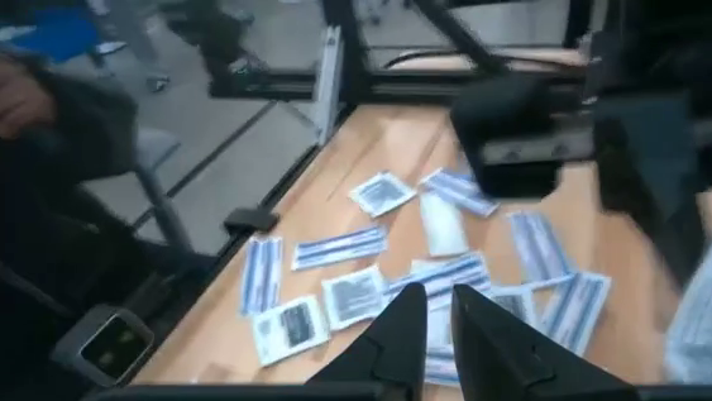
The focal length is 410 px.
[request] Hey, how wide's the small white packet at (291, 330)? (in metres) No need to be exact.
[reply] I'd put it at 0.06 metres.
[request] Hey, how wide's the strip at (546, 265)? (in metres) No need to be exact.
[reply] I'd put it at 0.04 metres.
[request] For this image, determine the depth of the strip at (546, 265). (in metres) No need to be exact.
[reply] Roughly 0.34 metres.
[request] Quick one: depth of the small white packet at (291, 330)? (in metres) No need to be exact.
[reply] About 0.33 metres.
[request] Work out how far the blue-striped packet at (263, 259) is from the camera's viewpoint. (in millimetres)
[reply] Estimated at 395 millimetres.
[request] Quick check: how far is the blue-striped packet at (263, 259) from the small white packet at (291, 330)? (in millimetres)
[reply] My estimate is 92 millimetres.
